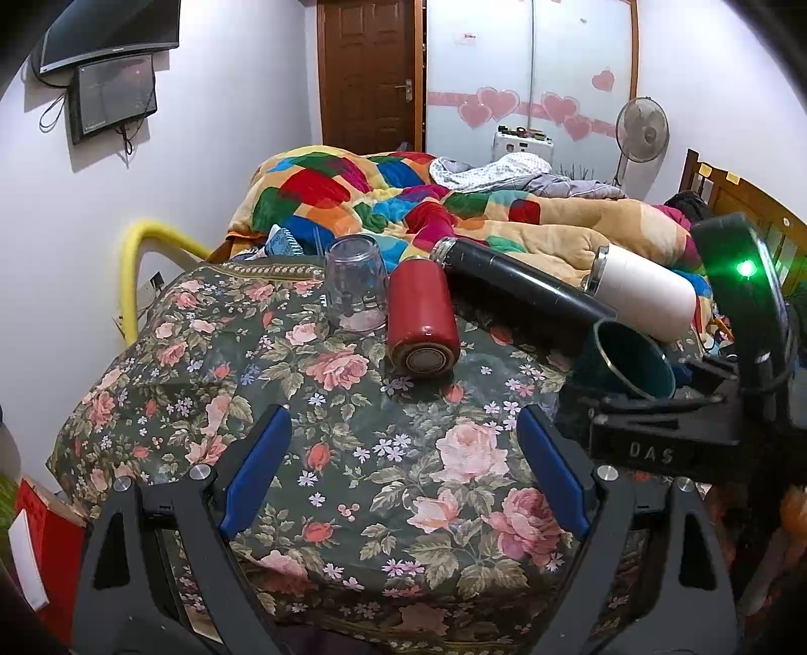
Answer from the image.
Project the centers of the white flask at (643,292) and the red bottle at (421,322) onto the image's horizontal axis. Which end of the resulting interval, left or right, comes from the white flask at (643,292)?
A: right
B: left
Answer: A
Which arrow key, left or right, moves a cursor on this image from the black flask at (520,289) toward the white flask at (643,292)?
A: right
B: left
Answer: A
